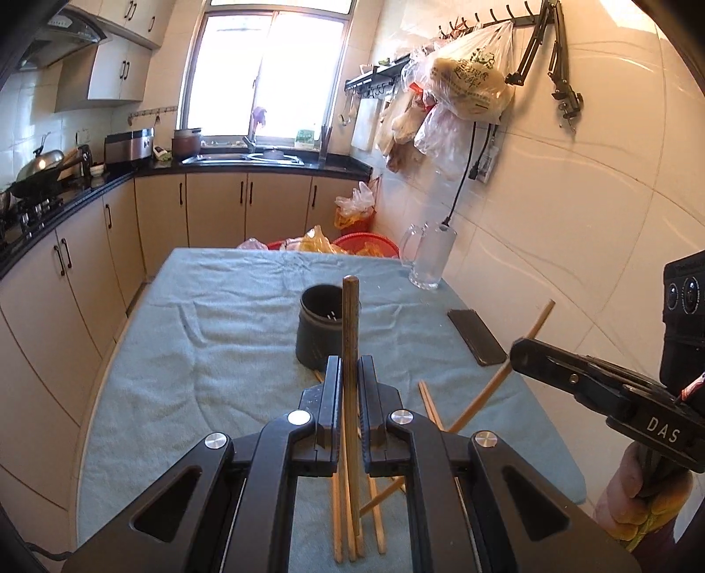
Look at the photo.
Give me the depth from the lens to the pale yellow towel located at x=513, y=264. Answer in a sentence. I'd need a view that shows the pale yellow towel, and this one doesn't.
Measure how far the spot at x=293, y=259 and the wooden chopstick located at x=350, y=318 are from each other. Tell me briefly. Straight line: 552 millimetres.
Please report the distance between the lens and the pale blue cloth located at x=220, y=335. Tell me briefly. 389 millimetres or so.
